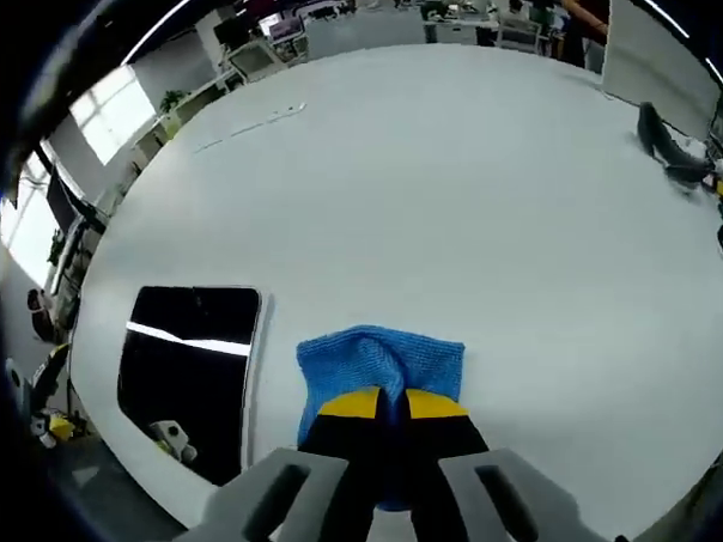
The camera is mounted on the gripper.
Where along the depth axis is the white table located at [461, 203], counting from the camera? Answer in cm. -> 18.1
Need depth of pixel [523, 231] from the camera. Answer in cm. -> 15.7
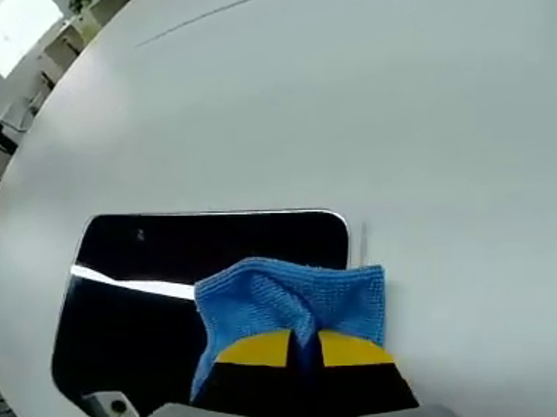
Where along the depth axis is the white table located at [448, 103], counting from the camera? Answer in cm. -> 16.4
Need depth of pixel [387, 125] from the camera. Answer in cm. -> 17.5
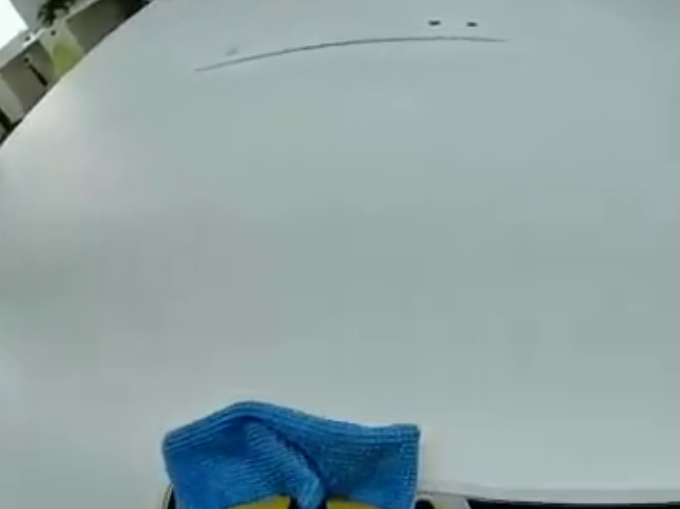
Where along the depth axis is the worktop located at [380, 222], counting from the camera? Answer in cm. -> 19.7
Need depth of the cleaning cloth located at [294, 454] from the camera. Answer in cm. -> 10.1
